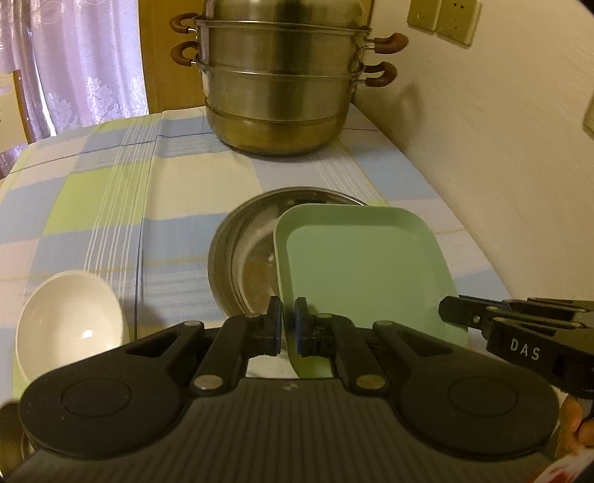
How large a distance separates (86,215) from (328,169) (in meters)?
0.386

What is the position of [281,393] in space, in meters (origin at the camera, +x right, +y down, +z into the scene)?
(-0.002, 0.036, 0.057)

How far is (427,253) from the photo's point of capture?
20.7 cm

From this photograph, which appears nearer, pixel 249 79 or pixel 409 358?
pixel 409 358

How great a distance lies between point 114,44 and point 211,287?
147.3 centimetres

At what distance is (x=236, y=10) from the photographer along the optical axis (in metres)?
0.271

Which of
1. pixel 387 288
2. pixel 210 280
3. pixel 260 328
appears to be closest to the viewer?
pixel 260 328

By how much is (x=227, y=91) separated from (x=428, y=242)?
333mm

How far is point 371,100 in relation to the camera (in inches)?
23.25

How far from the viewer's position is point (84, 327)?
0.676 feet

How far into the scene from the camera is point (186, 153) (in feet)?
1.444

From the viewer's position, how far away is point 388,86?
20.30 inches

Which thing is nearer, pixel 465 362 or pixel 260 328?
pixel 465 362

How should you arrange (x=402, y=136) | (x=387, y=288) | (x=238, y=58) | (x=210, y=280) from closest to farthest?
(x=387, y=288)
(x=210, y=280)
(x=238, y=58)
(x=402, y=136)

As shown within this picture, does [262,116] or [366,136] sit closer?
[262,116]

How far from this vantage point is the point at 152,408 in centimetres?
4.6

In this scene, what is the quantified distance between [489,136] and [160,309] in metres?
0.487

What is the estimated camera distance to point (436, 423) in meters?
0.041

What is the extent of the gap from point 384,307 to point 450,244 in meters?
0.243

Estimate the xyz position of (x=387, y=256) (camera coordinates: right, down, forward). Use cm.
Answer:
(7.5, 1.6, 20.3)

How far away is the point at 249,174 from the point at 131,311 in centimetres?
26.0

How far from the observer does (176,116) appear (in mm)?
526

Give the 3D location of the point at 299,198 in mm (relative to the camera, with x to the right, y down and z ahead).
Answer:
(12, -46, 339)
